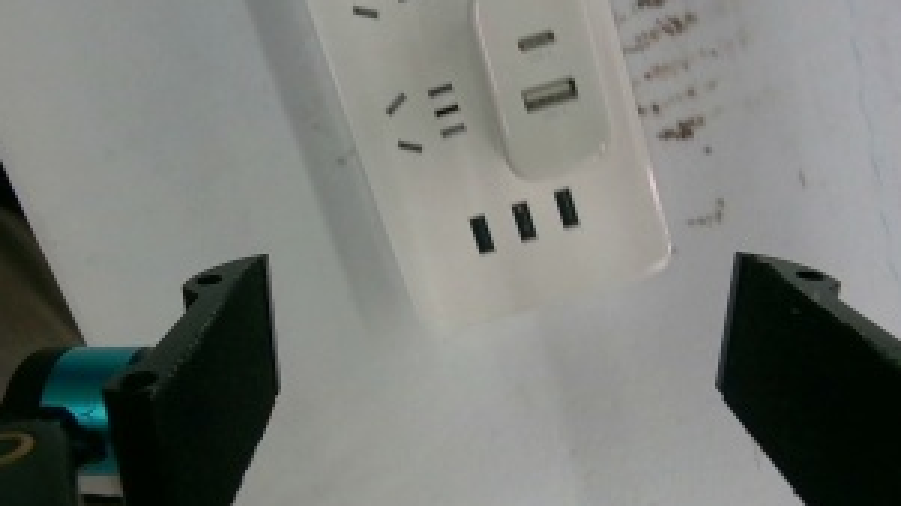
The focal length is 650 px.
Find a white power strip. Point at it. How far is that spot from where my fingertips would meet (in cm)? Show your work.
Where the fingertips would meet: pixel (481, 306), depth ≈ 11.2 cm
White power strip: pixel (477, 64), depth ≈ 19.6 cm
Forward = object depth - fingertip depth = 19.6 - 11.2 = 8.4 cm
Right of the fingertips ≈ 0.6 cm
Down from the fingertips ≈ -6.7 cm
Total distance = sqrt(forward^2 + right^2 + down^2) = sqrt(8.4^2 + 0.6^2 + (-6.7)^2) = 10.8 cm
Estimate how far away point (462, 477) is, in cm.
25.9
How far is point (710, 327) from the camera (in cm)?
24.1
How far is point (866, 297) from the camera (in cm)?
23.6
